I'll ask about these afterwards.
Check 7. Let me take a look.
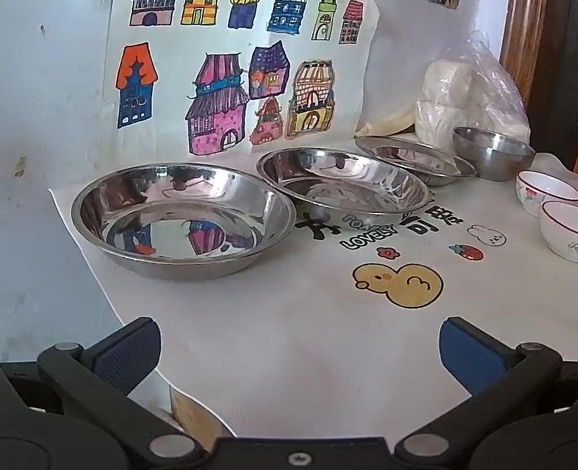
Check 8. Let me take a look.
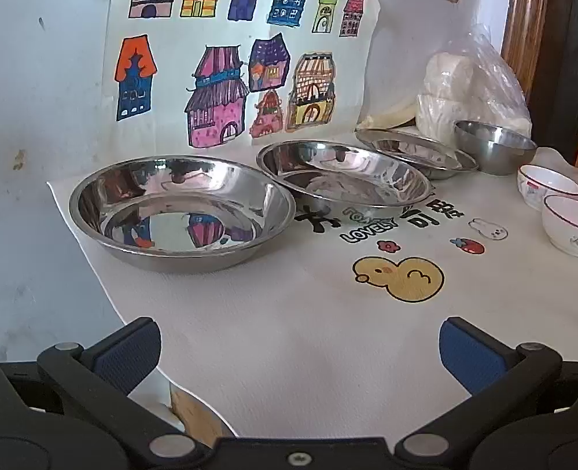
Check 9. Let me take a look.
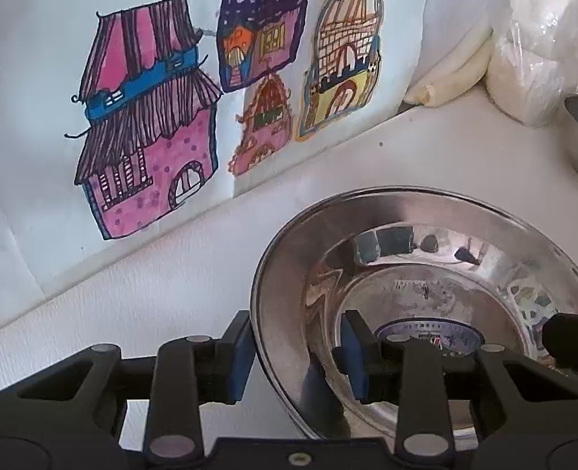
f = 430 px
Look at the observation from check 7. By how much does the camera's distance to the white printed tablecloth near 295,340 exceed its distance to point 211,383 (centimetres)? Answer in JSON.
{"result_cm": 3.7}
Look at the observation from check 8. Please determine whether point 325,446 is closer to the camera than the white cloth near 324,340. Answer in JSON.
{"result": true}
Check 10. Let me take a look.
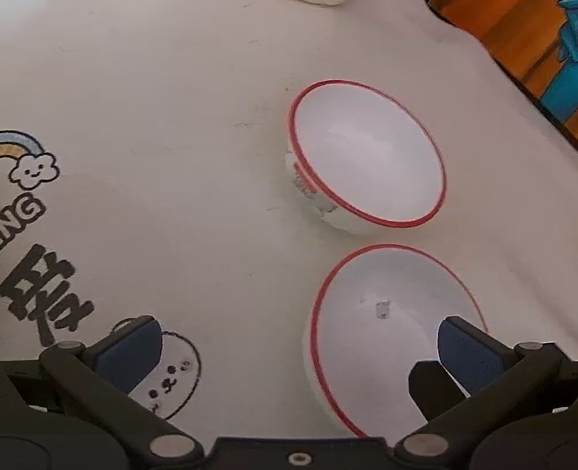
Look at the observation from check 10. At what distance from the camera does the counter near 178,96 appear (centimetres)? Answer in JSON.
{"result_cm": 22.3}
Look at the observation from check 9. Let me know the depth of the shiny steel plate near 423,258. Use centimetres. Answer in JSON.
{"result_cm": 19.5}
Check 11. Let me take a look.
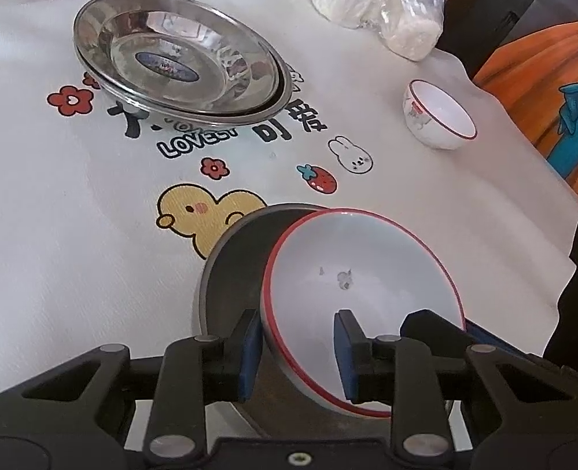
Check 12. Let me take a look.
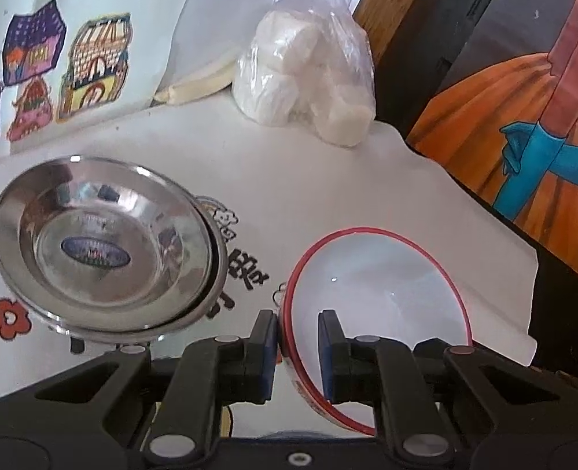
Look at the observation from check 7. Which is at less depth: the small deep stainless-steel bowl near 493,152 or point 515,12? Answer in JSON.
{"result": "small deep stainless-steel bowl near 493,152"}
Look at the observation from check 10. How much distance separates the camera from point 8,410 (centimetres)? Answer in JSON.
{"result_cm": 6.1}
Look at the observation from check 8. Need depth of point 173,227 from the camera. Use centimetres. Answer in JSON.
{"result_cm": 32.6}
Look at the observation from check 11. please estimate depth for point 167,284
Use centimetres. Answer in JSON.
{"result_cm": 20.9}
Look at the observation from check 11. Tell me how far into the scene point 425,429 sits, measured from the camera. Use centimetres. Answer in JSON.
{"result_cm": 6.4}
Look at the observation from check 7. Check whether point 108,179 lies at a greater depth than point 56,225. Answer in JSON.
{"result": false}
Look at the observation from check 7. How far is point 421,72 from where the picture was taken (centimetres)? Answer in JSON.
{"result_cm": 68.3}
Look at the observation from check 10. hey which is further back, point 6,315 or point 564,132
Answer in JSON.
{"result": "point 564,132"}
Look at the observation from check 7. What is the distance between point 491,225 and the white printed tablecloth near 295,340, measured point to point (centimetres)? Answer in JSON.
{"result_cm": 27.9}
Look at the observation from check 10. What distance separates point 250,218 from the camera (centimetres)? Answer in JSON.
{"result_cm": 20.5}
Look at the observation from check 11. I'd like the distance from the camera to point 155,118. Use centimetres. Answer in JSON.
{"result_cm": 27.3}
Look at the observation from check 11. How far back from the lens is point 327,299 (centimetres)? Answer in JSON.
{"result_cm": 18.0}
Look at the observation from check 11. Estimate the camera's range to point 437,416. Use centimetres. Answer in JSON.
{"result_cm": 6.7}
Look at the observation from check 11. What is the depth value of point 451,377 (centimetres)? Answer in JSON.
{"result_cm": 9.0}
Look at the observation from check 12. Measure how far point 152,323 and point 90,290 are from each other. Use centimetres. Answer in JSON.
{"result_cm": 5.3}
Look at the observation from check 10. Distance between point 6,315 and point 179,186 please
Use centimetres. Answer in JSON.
{"result_cm": 9.9}
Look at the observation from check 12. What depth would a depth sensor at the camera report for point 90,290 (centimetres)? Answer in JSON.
{"result_cm": 26.3}
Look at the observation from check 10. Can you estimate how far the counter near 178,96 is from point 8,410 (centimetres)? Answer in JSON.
{"result_cm": 19.4}
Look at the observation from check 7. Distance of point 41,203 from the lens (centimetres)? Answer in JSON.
{"result_cm": 36.1}
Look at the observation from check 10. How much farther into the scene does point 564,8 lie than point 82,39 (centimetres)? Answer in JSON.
{"result_cm": 27.7}
